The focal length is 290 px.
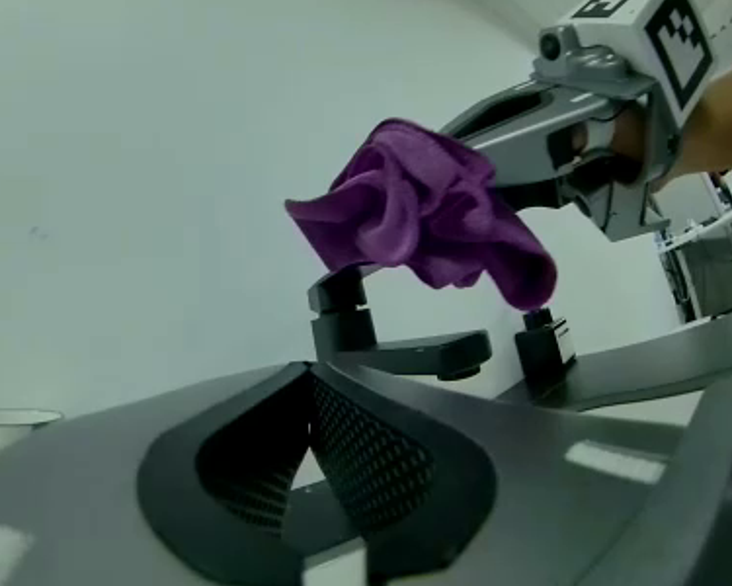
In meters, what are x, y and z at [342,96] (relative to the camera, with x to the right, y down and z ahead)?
(-0.029, -0.315, 0.407)

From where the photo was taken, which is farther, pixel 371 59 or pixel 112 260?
pixel 371 59

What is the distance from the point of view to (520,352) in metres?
0.466

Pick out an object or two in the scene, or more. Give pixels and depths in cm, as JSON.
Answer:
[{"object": "cloth", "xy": [416, 209], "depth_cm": 12.5}, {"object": "black faucet", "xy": [399, 348], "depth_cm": 17.4}]

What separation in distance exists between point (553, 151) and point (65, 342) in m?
0.367

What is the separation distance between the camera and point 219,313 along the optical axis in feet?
0.838

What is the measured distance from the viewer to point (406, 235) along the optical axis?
0.415ft

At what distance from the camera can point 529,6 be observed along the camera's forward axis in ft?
6.882

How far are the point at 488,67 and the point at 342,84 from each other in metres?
0.784

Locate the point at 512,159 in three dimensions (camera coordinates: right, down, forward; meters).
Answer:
(0.077, -0.064, 0.135)

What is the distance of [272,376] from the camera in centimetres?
10.2

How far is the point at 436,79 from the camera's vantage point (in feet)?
1.949

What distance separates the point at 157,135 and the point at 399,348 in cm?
32.7

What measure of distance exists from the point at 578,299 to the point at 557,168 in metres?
0.654

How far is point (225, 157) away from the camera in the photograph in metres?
0.284

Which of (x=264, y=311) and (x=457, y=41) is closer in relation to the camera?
(x=264, y=311)

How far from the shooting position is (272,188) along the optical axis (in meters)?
0.308

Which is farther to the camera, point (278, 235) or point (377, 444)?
point (278, 235)
